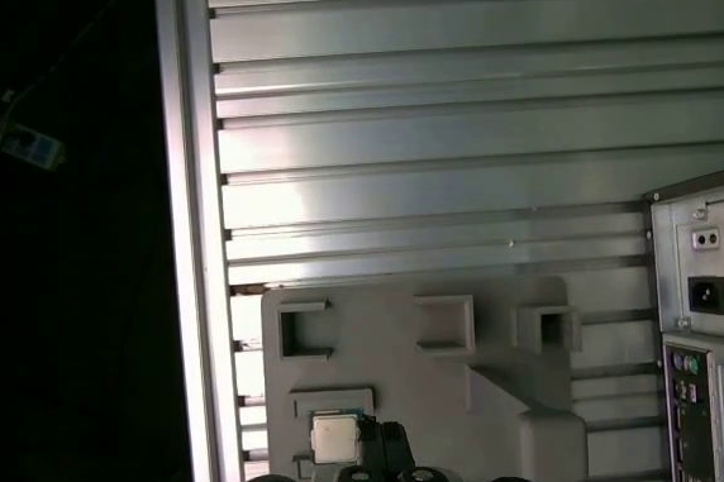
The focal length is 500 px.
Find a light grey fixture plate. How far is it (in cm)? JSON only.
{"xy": [425, 351], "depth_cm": 32.6}
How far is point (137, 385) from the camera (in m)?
1.187
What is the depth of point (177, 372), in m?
1.185
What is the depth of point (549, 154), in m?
0.362
